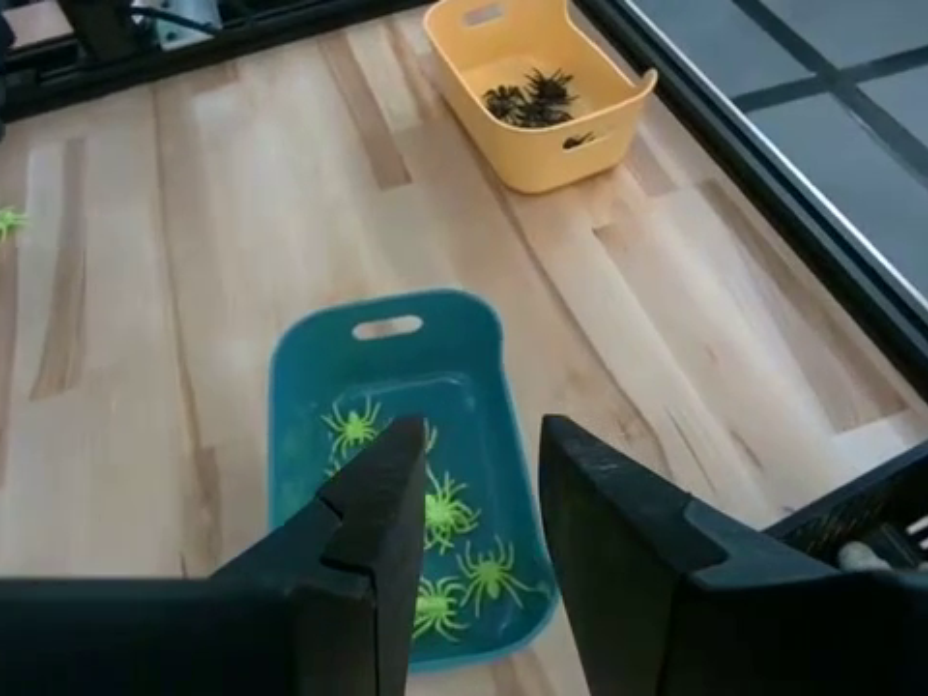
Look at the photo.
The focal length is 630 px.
Query: how much sideways and how much vertical for the gripper to target the black bin near <913, 532>
In cm, please. Just the number. Use signs: + is right and down.
Result: [18.6, 10.7]
Query: What lateral and vertical jog brings the TCP onto the line toward the yellow-orange bin near <540, 87>? In cm, please. Just the number. Positive means right and down.
Result: [6.3, -6.8]
Query: How far does the hand have to reach forward to get level with the black bin near <913, 532>? In cm, please. Just the number.
Result: 11.7
Query: is the teal bin near <316, 383> left of the jaws
(Y/N)
Result: Y.
Query: Is the teal bin near <316, 383> beyond where the jaws end up after a 9.3 centimeters advance along their pointing direction? (Y/N)
Result: Y.
